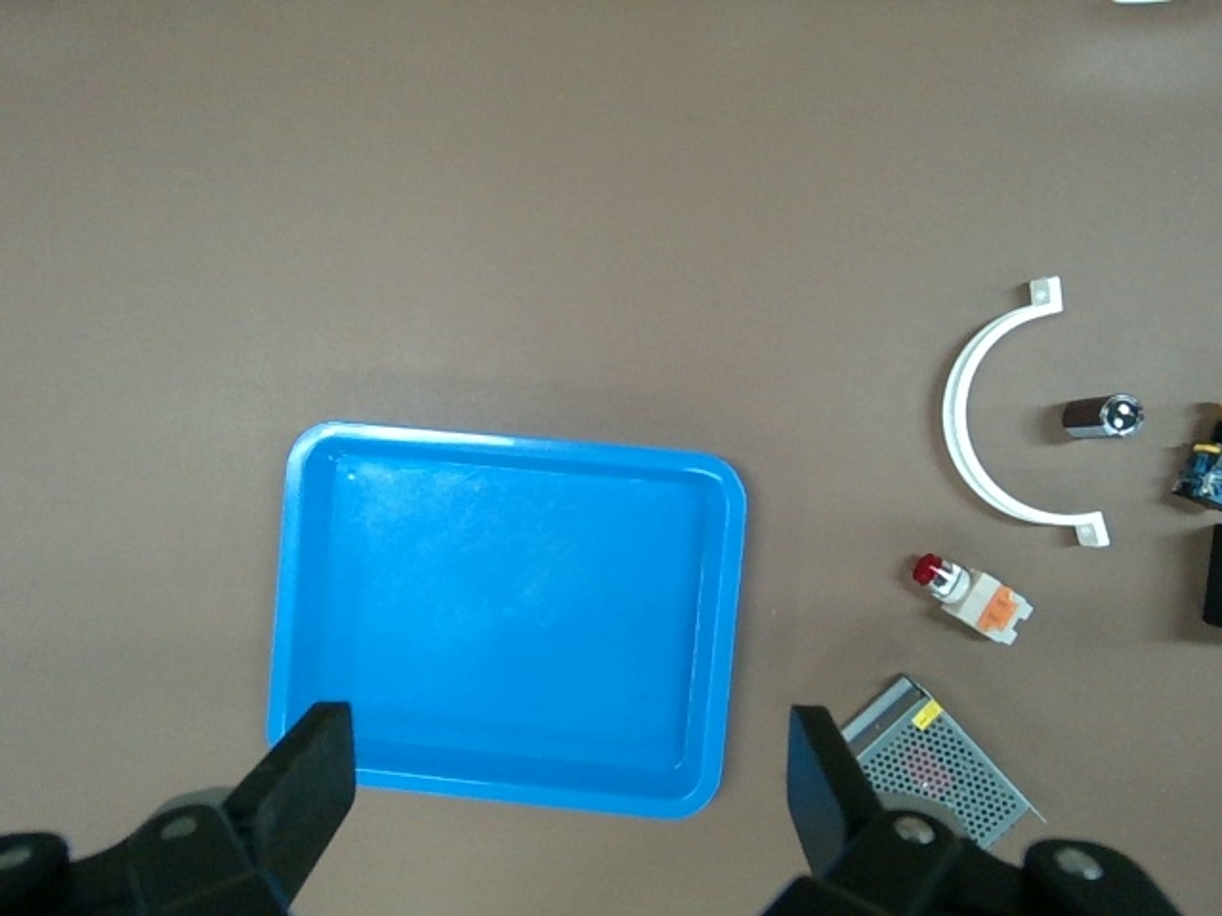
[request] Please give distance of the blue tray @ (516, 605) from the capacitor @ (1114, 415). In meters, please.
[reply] That's roughly 0.446m.
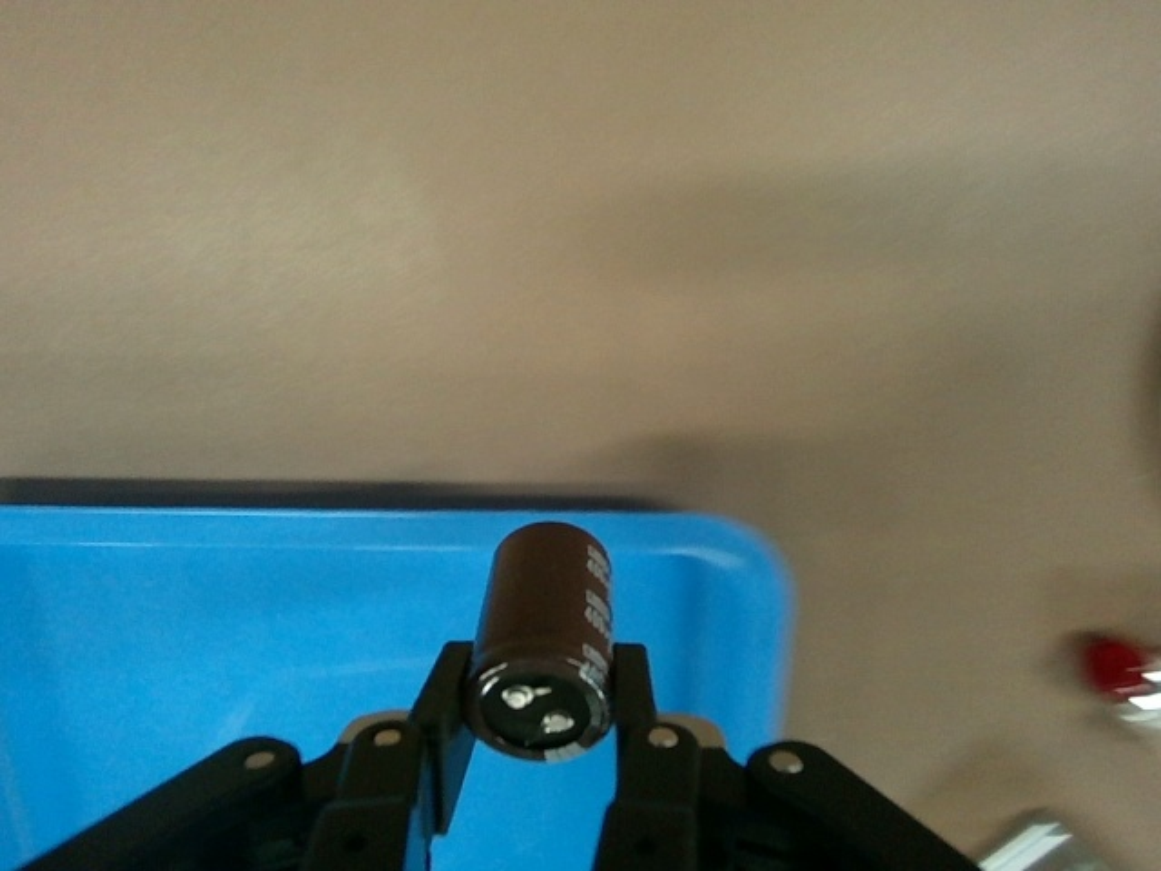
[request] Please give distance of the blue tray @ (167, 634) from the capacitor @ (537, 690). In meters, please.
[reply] That's roughly 0.209m.
